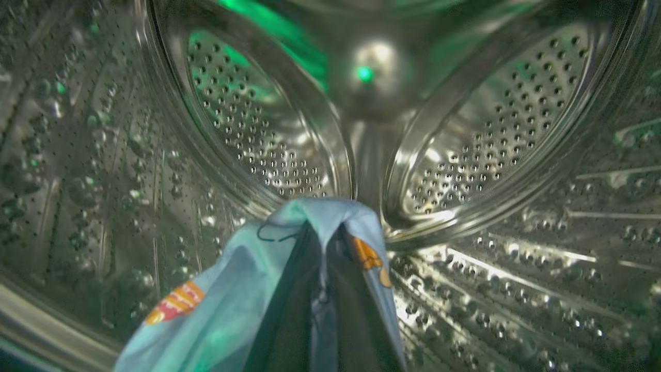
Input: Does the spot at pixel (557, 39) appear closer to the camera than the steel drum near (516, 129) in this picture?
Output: Yes.
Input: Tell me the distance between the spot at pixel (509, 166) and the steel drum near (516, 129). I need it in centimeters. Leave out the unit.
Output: 5.0
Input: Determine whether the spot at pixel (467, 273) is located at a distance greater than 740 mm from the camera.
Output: No.
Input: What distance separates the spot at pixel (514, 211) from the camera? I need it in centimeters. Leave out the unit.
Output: 32.6
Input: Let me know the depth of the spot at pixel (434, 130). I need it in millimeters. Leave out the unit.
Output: 296
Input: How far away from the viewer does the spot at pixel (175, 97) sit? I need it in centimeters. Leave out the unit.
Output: 31.2
